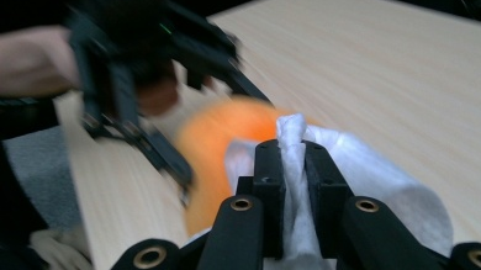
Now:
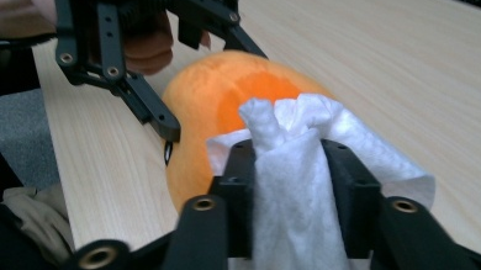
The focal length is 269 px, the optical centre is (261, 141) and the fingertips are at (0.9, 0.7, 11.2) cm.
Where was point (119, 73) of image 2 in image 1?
[134, 127]
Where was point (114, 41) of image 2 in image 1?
[128, 98]
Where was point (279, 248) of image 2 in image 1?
out of view
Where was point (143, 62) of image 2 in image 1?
[154, 108]
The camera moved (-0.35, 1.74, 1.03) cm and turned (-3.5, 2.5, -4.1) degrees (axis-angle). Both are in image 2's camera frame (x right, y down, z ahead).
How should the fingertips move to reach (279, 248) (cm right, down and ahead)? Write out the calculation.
In image 1: out of view, so can't triangulate
Depth by eye ≈ 7.7 cm
Right of the camera = (x − centre x) × depth ÷ focal length = (279 − 261) × 7.7 ÷ 269 = 0.5 cm
Down from the camera = (y − centre y) × depth ÷ focal length = (248 − 141) × 7.7 ÷ 269 = 3.1 cm
From the fingertips = (right, down, depth) − fingertips = (0.5, 3.1, 7.7) − (0.9, 0.7, 11.2) = (-0.4, 2.4, -3.5) cm
Is that point where the fingertips would close? maybe
